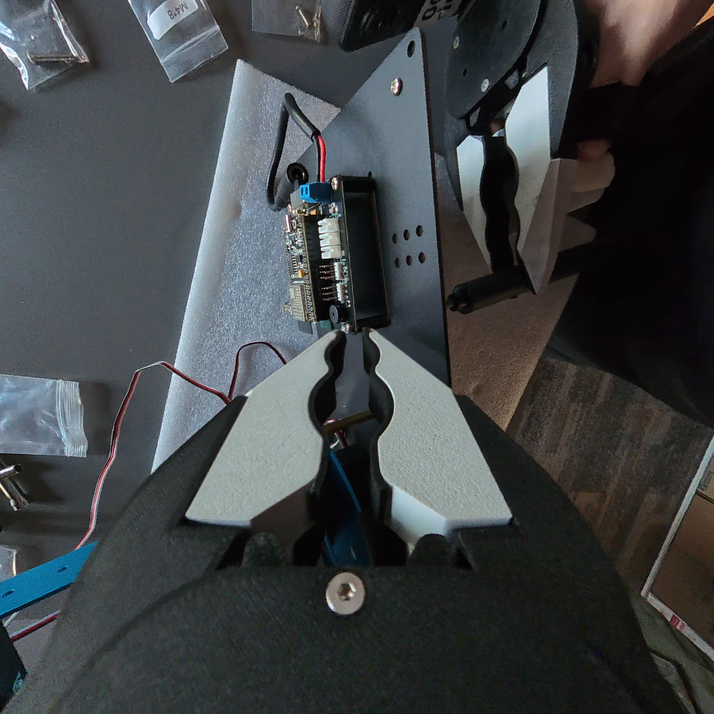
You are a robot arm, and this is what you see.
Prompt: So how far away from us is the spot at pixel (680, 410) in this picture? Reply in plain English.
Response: I'd estimate 10.4 inches.

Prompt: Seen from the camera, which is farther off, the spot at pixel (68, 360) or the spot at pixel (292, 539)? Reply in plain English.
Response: The spot at pixel (68, 360), it's more distant.

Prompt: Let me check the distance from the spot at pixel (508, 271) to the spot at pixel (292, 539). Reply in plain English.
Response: I get 6.8 inches.

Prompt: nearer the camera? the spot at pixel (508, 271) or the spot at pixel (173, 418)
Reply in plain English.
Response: It looks like the spot at pixel (508, 271) is nearer.

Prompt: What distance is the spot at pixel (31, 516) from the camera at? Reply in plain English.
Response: About 10.0 inches.

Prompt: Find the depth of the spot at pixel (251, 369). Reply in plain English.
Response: I'd estimate 9.8 inches.

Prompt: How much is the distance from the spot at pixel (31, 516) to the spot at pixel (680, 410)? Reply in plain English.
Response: I'd say 20.3 inches.

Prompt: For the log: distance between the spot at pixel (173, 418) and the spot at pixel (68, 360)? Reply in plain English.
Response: Looks like 3.1 inches.

